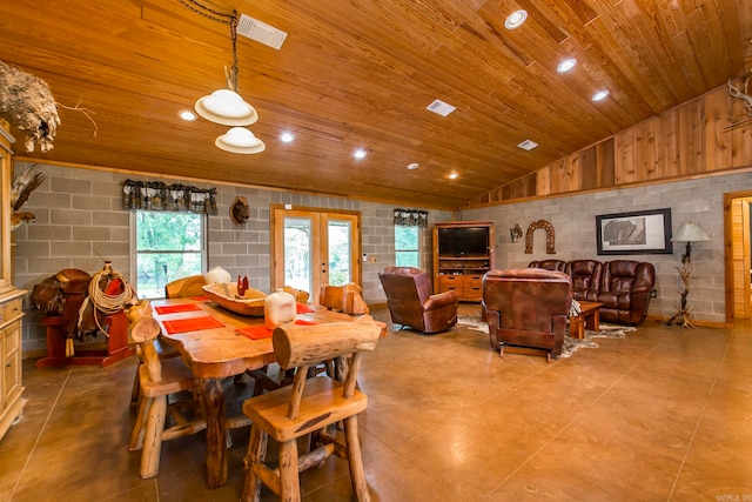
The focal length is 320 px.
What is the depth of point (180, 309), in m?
2.371
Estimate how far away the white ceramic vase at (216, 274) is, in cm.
302.9
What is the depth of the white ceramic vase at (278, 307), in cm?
171.3
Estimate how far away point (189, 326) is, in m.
1.802
